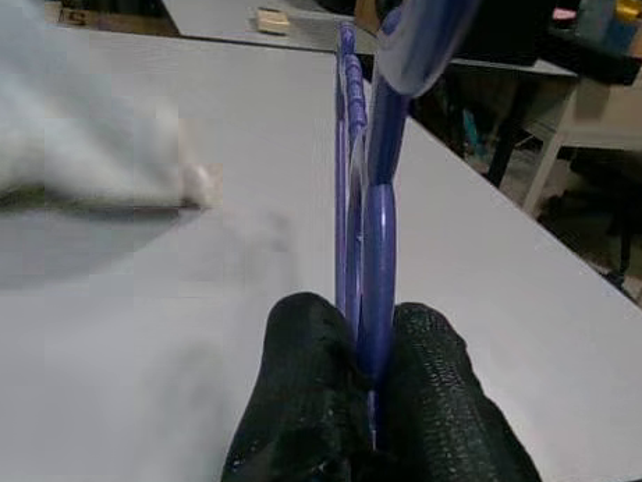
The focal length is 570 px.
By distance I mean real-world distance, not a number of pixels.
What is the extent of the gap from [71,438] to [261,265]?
5.64 inches

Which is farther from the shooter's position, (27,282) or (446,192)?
(446,192)

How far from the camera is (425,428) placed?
63mm

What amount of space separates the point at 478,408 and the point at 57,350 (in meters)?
0.21

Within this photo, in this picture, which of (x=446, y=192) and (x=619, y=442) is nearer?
(x=619, y=442)

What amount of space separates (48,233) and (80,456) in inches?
5.48

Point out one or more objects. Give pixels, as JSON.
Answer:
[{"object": "hanger", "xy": [365, 149]}]

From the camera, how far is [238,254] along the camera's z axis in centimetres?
32.3

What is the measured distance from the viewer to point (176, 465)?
19.9 centimetres

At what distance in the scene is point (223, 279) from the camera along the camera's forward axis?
29.9 centimetres

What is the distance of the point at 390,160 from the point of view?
0.245 ft

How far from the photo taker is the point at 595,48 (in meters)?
0.99

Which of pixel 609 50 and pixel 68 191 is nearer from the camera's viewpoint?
pixel 68 191

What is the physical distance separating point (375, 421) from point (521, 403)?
0.22 meters

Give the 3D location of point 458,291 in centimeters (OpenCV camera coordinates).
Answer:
(8.3, 3.1, 33.7)

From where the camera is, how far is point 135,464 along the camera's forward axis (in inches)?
7.72

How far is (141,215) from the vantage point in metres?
0.33

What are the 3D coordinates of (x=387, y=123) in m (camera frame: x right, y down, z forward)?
(0.008, -0.014, 0.070)
